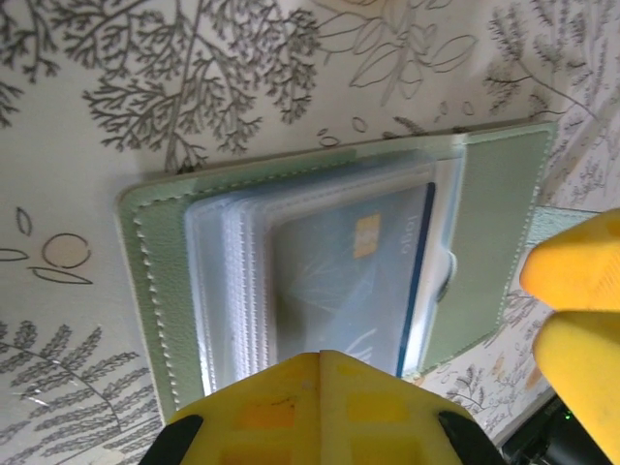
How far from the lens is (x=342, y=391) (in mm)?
71

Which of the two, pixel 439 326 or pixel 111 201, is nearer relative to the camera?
pixel 111 201

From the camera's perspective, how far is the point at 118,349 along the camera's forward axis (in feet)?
0.271

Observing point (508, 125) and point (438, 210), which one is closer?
point (438, 210)

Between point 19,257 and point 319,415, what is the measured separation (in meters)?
0.058

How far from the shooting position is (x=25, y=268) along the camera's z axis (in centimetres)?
6.6

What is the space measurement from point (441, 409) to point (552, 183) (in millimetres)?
167

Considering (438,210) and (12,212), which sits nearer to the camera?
(12,212)

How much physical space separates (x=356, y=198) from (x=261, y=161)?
0.024 m

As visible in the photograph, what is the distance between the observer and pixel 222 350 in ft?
0.291

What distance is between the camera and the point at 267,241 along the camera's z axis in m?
0.077

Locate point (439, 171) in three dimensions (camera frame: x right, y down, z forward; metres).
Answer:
(0.038, -0.018, 0.113)

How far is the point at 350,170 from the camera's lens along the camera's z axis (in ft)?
0.300

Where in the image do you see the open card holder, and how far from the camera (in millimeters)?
(489, 223), 148 millimeters

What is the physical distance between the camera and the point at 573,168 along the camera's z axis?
0.642 ft

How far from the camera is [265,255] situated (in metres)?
0.078

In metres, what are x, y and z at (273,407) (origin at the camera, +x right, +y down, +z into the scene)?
(-0.007, 0.032, 0.070)

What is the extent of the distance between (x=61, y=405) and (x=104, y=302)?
2.5 cm
